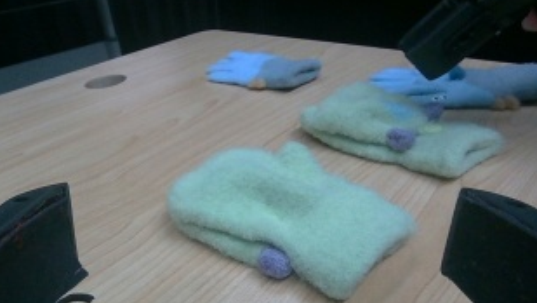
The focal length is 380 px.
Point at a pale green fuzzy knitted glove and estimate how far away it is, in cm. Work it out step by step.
Location: (258, 204)
Endpoints: (199, 167), (381, 258)
Size in pixels = √((381 − 199)² + (258 − 167)²) = 203 px
True size ≈ 10.3 cm
Depth = focal length × true size ÷ size in pixels = 380 × 10.3 ÷ 203 = 19.3 cm
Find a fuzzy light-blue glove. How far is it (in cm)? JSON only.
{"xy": [496, 87], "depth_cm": 29.1}
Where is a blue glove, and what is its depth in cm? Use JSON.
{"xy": [256, 70], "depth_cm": 39.1}
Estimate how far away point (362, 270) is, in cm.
14.9
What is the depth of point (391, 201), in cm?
20.9
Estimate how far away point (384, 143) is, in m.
0.24
